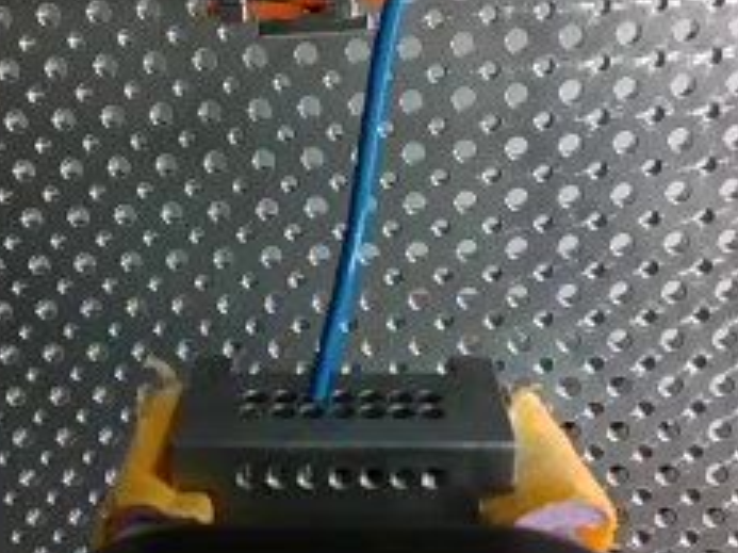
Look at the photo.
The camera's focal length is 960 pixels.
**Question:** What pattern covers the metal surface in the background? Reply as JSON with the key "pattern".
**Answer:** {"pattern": "rows of round holes"}

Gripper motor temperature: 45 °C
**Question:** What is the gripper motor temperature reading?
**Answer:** 45 °C

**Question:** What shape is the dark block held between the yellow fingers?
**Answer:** A rectangular block

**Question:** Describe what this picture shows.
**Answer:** Two yellow gripper fingers hold a dark block with rows of holes, with a blue cable running up from it over a perforated metal surface.

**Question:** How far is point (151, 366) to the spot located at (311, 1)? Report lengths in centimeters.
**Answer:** 23.7 cm

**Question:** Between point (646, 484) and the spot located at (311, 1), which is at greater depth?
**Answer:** point (646, 484)

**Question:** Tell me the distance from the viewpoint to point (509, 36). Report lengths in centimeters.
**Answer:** 36.5 cm

